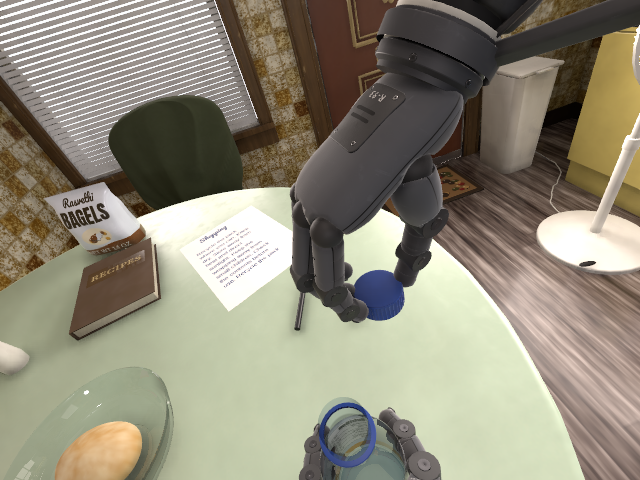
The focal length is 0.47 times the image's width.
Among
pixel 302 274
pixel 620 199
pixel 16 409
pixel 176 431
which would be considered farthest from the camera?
pixel 620 199

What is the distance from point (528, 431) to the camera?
328 mm

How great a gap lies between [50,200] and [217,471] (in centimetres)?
75.1

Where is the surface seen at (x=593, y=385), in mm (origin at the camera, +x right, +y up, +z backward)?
(866, -461, -982)

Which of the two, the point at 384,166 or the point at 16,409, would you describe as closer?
the point at 384,166

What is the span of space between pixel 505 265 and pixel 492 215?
14.54 inches

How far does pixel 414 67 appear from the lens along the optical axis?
149 mm

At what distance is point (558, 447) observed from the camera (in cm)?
31.3

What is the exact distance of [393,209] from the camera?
188.5 centimetres

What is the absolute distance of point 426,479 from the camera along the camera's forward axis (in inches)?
8.54

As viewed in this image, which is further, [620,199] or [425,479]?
[620,199]

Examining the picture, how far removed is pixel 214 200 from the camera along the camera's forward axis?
2.957 ft

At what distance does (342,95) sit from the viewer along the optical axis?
1.737 metres

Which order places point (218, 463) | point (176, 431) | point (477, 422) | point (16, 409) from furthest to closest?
point (16, 409) > point (176, 431) > point (218, 463) > point (477, 422)

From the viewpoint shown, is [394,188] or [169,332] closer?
[394,188]

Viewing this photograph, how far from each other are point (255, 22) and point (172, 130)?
0.667 m

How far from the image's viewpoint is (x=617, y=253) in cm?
127.1

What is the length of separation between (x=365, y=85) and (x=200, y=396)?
1737mm

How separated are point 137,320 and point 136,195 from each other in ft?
4.643

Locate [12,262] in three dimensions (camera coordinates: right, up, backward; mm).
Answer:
(-1133, -83, -1142)

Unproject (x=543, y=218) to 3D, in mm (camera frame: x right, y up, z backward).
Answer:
(1126, 108, -1561)

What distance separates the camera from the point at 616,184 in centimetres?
118.9

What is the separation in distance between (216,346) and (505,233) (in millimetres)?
1523
